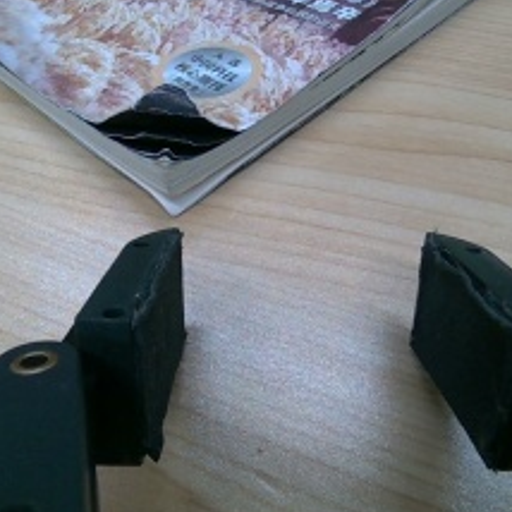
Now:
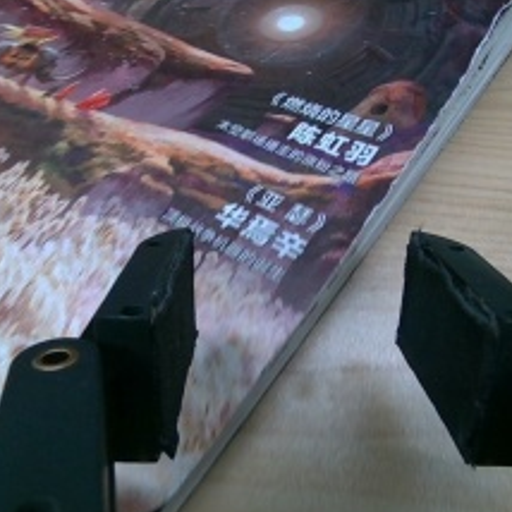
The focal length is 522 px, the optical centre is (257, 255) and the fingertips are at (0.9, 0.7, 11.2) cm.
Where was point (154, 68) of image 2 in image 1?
out of view
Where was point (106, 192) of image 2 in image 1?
out of view
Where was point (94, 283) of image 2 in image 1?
[185, 25]
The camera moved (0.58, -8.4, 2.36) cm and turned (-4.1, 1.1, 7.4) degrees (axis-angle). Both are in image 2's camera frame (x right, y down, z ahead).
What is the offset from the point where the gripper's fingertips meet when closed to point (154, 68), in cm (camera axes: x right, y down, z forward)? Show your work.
Match in image 1: out of view, so can't triangulate
Estimated depth: about 17.1 cm
Right of the camera = (x - centre x) * depth / focal length = (154 - 257) * 17.1 / 522 = -3.4 cm
Down from the camera = (y - centre y) * depth / focal length = (68 - 255) * 17.1 / 522 = -6.1 cm
From the fingertips = (right, down, depth) - fingertips = (-3.4, -6.1, 17.1) - (0.9, 0.7, 11.2) = (-4.3, -6.8, 5.9) cm
If I closed now, would that point be between the fingertips? no
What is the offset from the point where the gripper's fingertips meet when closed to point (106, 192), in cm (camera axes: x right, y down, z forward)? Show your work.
Match in image 1: out of view, so can't triangulate
Estimated depth: about 14.4 cm
Right of the camera = (x - centre x) * depth / focal length = (106 - 257) * 14.4 / 522 = -4.2 cm
Down from the camera = (y - centre y) * depth / focal length = (192 - 255) * 14.4 / 522 = -1.7 cm
From the fingertips = (right, down, depth) - fingertips = (-4.2, -1.7, 14.4) - (0.9, 0.7, 11.2) = (-5.1, -2.4, 3.2) cm
If I closed now, would that point be between the fingertips? no
